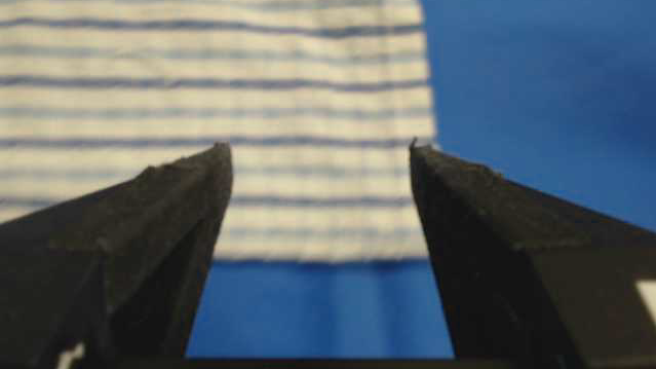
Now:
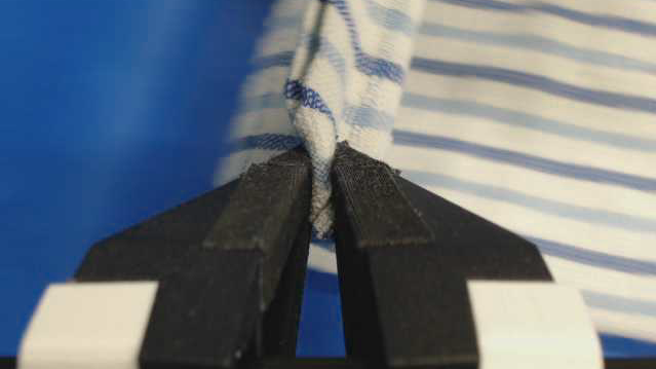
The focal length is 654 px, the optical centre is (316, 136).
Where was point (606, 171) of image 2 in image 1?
[40, 141]
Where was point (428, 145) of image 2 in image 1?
out of view
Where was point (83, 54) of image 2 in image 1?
out of view
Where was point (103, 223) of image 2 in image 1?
out of view
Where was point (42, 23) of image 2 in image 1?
out of view
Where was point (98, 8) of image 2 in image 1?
out of view
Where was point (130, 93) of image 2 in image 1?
out of view
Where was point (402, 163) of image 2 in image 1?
out of view
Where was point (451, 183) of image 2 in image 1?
out of view
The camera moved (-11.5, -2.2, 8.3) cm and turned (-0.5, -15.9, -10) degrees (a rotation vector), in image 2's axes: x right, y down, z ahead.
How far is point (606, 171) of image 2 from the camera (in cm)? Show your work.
In image 1: (40, 141)
Lens distortion: small
Without the rotation = (40, 141) rotated by (0.5, 15.9, 10) degrees = (239, 106)
Shift in x = 239 - 606 = -367 px
Pixels from centre = 239 - 316 = -77 px
Depth = (focal length * move right - pixels from centre * move ahead) / shift = (654 * (-11.5) - (-77) * 8.3) / (-367) = (-7521 - (-639.1)) / (-367) = -6881.9 / (-367) = 18.8 cm
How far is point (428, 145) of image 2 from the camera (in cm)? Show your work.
In image 1: out of view, so can't triangulate
Depth: about 19.5 cm
